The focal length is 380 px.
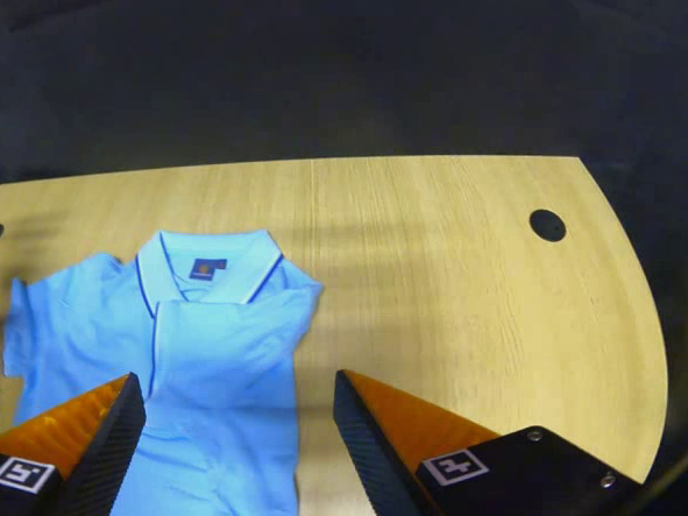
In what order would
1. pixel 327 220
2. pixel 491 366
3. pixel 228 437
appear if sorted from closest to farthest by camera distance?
pixel 228 437 → pixel 491 366 → pixel 327 220

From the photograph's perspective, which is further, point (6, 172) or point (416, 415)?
point (6, 172)

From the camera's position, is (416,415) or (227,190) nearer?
(416,415)

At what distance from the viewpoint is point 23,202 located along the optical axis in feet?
1.54

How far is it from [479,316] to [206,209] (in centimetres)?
36.9

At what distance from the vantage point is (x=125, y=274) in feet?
1.26

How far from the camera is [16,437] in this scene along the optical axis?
6.7 centimetres

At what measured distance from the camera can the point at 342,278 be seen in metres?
0.41

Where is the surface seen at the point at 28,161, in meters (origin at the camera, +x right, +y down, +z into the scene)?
(-0.512, -0.177, 0.434)

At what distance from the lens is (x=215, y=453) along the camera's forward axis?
0.27 meters

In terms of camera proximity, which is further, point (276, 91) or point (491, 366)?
point (276, 91)

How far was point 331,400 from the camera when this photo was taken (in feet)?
1.04

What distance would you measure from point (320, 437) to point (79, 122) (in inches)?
21.07

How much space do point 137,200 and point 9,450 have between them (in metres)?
0.50

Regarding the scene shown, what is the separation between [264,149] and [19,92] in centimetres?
37.3

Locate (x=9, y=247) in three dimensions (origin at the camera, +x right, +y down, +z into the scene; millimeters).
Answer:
(-505, -4, 406)

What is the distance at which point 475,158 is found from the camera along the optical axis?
21.10 inches

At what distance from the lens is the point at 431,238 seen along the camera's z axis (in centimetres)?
44.2

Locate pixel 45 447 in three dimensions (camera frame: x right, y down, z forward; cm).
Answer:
(-7.6, 6.7, 6.8)

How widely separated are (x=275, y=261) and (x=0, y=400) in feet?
1.26

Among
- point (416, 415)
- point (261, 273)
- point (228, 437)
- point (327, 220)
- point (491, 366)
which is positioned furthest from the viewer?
point (327, 220)

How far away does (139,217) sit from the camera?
0.46m

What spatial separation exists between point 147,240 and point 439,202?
0.39 meters
